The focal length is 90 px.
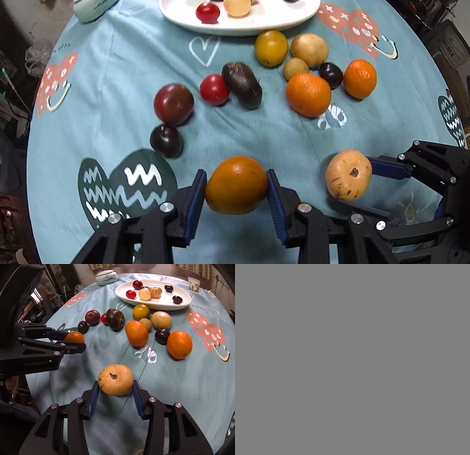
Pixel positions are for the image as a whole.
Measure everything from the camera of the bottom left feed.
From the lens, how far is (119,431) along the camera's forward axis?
101 mm

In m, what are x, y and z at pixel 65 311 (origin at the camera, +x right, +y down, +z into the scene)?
(-0.241, -0.226, 0.328)

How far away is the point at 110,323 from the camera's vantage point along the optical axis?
0.563 ft

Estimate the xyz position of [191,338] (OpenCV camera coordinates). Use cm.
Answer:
(16.0, -4.5, 13.8)

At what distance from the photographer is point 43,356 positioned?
2.41 inches

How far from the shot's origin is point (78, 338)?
0.139m

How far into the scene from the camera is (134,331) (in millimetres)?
134

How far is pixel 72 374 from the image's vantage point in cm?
16.4

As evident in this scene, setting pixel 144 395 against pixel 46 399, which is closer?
pixel 144 395

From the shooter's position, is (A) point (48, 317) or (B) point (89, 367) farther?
(A) point (48, 317)

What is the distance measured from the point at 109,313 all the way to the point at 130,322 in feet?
0.188

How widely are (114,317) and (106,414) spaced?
17.4 cm

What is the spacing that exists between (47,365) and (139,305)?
19.5 cm

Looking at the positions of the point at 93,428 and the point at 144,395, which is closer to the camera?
the point at 144,395

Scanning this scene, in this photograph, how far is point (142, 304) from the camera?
166 mm

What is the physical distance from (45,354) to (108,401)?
10.7 cm

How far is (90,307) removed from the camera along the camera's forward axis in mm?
275
